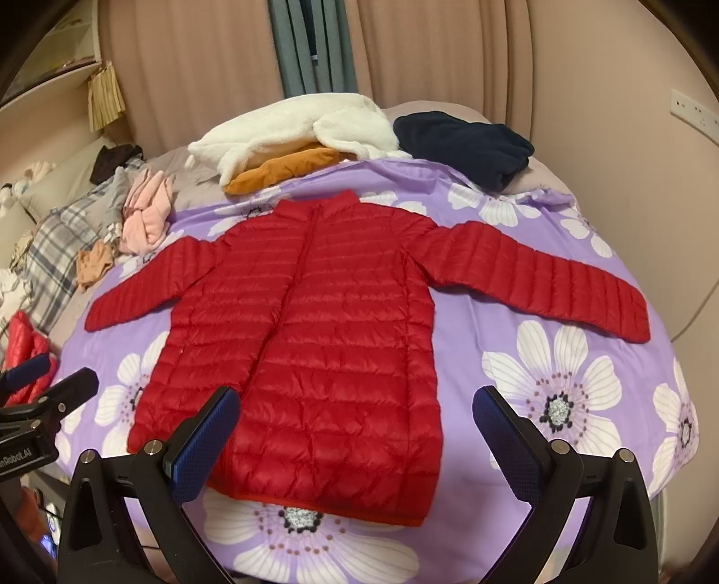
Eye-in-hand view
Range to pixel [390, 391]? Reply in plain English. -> Along the camera's viewing axis, pixel [390, 391] is 27.5 cm out.
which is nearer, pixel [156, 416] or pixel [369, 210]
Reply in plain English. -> For pixel [156, 416] versus pixel [369, 210], closer to the camera is pixel [156, 416].
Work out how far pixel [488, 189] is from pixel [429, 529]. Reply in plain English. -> A string stretched from pixel [488, 189] to pixel [429, 529] would measure 62.1 cm.
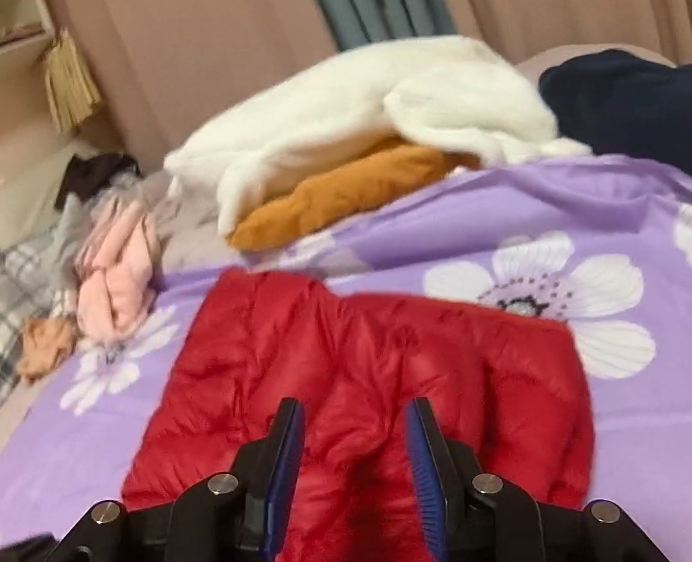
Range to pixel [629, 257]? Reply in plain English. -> Along the camera's viewing axis, pixel [629, 257] is 31.6 cm out.
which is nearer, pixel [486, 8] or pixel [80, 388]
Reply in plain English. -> For pixel [486, 8] versus pixel [80, 388], closer to the camera is pixel [80, 388].
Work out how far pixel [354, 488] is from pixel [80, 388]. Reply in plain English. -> A string stretched from pixel [354, 488] to pixel [80, 388] would measure 60.9 cm.
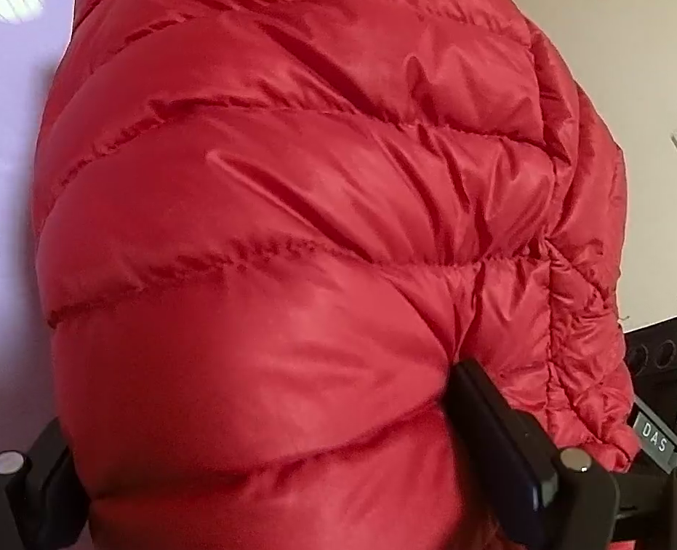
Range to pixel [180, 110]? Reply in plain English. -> Along the camera's viewing axis, pixel [180, 110] is 7.4 cm out.
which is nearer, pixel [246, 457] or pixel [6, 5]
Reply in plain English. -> For pixel [246, 457] versus pixel [6, 5], closer to the camera is pixel [246, 457].
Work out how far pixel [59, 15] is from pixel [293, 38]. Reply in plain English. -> A string stretched from pixel [59, 15] to pixel [293, 38] would measure 29.3 cm.
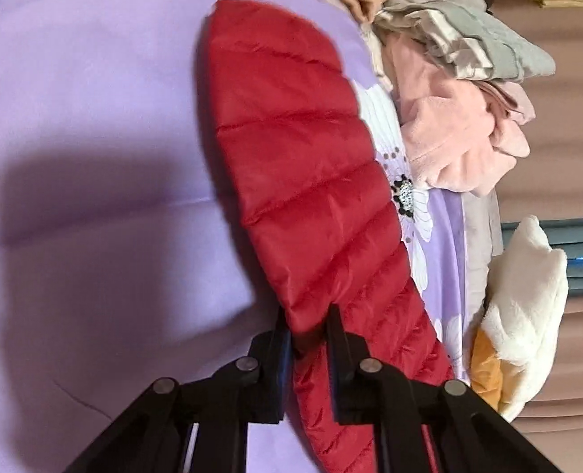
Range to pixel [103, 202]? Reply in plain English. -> Along the camera's viewing axis, pixel [103, 202] is 9.6 cm out.
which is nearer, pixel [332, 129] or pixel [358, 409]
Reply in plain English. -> For pixel [332, 129] versus pixel [358, 409], closer to the camera is pixel [358, 409].
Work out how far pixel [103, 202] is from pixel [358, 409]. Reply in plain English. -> A string stretched from pixel [103, 202] to pixel [358, 409] would measure 12.3 cm.
